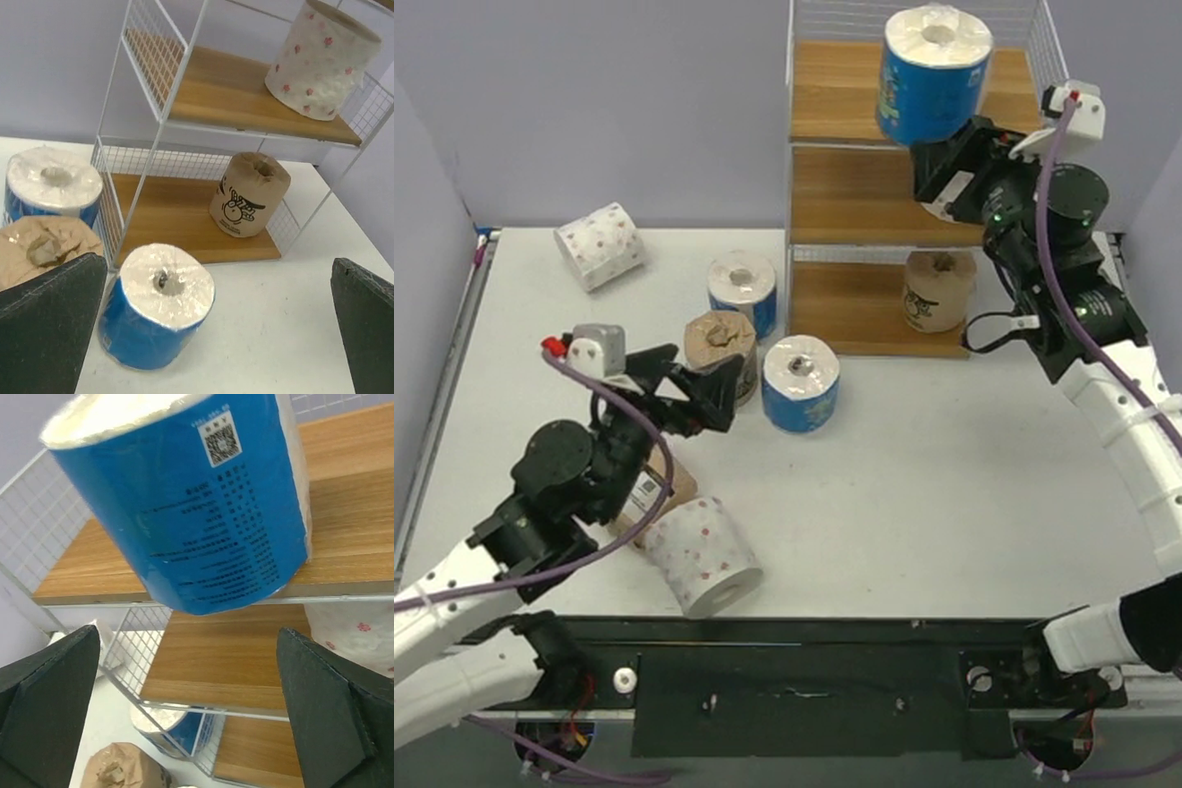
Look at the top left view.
<question>Distance of the blue roll located at (158, 306) from the lens?
A) 64.1 centimetres
B) 39.7 centimetres</question>
<answer>B</answer>
<question>What gripper opening do I need for the blue roll located at (158, 306)?
A) 14.4 centimetres
B) 21.2 centimetres
C) 31.4 centimetres
D) 9.7 centimetres</question>
<answer>D</answer>
<question>How far are the blue roll located at (158, 306) and the brown roll located at (41, 252) from each other?
A) 12.6 centimetres
B) 5.8 centimetres</question>
<answer>A</answer>
<question>distance from camera to the brown roll located at (41, 252)?
A) 107.8 centimetres
B) 182.0 centimetres
C) 37.8 centimetres
D) 63.8 centimetres</question>
<answer>C</answer>
<question>If you measured the blue roll located at (158, 306) with a tape, what would you get along its longest side?
A) 32.6 centimetres
B) 21.7 centimetres
C) 14.4 centimetres</question>
<answer>C</answer>
